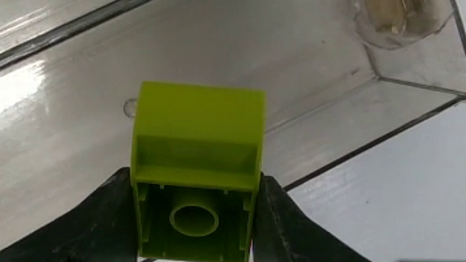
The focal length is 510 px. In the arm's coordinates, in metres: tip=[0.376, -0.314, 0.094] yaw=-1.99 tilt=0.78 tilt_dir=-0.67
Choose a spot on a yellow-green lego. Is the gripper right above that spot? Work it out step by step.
Yellow-green lego: pixel (197, 174)
Spot straight below the gripper: (195, 184)
Gap right in the picture ≈ -0.005 m
Gap up in the picture ≈ 0.008 m
Picture right, in the arm's axes = (cos(yaw), sin(yaw)) = (cos(-1.99), sin(-1.99)) = (-0.407, -0.913)
Picture up, in the arm's axes = (-sin(yaw), cos(yaw)) = (0.913, -0.407)
Move = gap right × picture right + gap up × picture up = -0.005 × (-0.407, -0.913) + 0.008 × (0.913, -0.407) = (0.009, 0.001) m
Goal = tip + move = (0.376, -0.314) + (0.009, 0.001) = (0.385, -0.313) m
Length of the move = √(0.009² + 0.001²) = 0.009 m
Lined up (within 0.02 m)? 0.009 < 0.02, so yes
